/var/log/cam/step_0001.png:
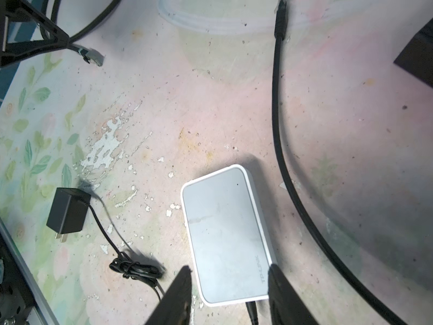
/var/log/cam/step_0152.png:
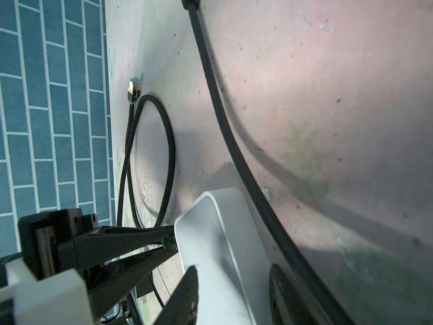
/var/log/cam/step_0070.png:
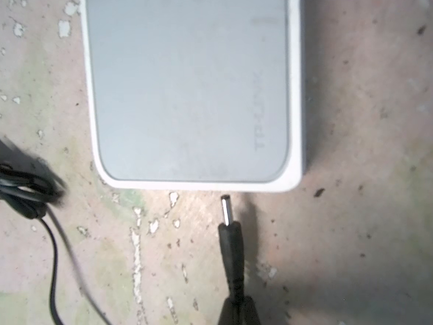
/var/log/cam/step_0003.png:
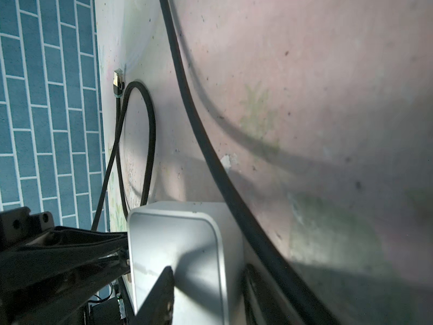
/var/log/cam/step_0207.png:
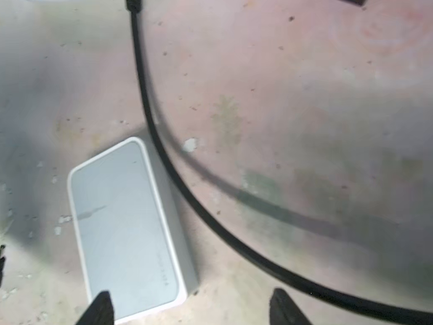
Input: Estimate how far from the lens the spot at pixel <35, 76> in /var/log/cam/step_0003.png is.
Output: Roughly 0.479 metres.
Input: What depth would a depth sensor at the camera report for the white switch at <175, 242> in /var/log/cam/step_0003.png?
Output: Roughly 0.090 metres.
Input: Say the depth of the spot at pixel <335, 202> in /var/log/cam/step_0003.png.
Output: Roughly 0.063 metres.
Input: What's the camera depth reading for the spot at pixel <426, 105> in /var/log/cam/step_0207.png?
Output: Roughly 0.167 metres.
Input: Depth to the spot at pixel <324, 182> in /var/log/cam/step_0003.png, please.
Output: Roughly 0.066 metres.
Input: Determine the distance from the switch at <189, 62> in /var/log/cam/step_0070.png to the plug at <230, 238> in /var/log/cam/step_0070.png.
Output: Roughly 0.055 metres.
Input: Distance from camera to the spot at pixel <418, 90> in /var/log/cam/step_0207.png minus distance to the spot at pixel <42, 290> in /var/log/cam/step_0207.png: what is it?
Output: Roughly -0.059 metres.
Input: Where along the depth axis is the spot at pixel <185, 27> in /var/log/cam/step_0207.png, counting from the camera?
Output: Roughly 0.216 metres.
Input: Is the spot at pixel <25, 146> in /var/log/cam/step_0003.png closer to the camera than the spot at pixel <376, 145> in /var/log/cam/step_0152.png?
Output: No.
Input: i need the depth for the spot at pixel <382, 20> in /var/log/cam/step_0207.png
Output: Roughly 0.177 metres.
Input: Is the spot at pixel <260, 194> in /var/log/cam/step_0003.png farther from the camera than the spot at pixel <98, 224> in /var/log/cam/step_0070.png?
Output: No.
